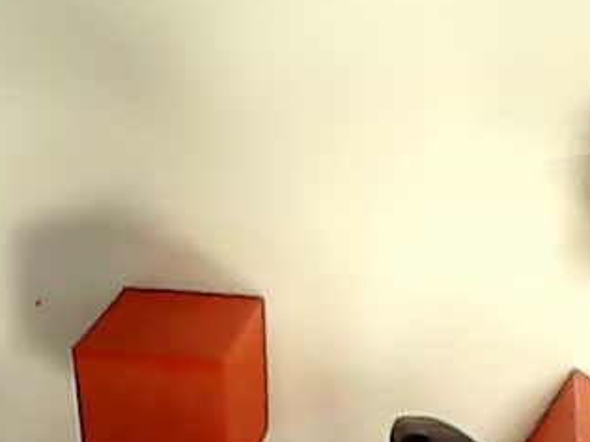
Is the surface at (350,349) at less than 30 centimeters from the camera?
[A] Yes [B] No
A
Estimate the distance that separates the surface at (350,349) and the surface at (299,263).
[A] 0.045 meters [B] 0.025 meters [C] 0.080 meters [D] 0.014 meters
D
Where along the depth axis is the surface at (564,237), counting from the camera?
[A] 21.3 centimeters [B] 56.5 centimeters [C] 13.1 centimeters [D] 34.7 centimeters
C
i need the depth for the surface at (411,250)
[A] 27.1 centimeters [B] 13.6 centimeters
B
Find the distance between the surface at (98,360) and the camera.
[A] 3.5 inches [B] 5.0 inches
B
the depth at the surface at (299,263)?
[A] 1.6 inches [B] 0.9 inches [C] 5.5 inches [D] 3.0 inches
C
